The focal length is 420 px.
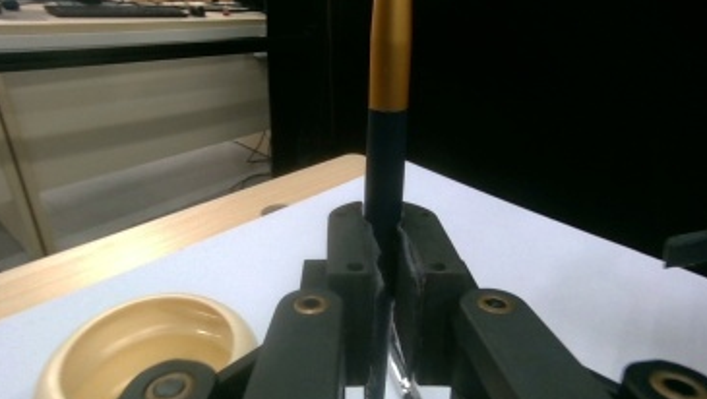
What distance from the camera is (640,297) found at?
440mm

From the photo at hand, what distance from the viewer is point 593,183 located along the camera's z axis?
978mm

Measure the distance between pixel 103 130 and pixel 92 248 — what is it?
1.131m

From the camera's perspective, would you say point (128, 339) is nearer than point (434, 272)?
No

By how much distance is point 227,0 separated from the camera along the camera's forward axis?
2064 mm

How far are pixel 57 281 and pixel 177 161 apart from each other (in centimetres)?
164.5

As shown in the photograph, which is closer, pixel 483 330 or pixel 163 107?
pixel 483 330

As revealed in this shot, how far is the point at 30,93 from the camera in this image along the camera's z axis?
119.2 centimetres

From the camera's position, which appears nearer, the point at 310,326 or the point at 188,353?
the point at 310,326

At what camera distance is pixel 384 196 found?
0.097 meters

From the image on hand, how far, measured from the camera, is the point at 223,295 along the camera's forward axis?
37.6cm

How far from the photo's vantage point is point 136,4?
156.2 cm

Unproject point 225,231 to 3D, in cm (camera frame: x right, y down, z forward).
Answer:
(-14.4, 3.6, 46.9)

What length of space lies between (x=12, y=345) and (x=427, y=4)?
1.188 meters

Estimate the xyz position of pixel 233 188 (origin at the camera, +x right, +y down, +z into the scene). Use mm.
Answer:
(-548, -48, 1897)

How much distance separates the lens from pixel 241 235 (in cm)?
46.4

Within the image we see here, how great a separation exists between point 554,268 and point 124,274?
44.8 cm

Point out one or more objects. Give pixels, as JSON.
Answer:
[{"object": "gold band", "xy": [390, 45]}]
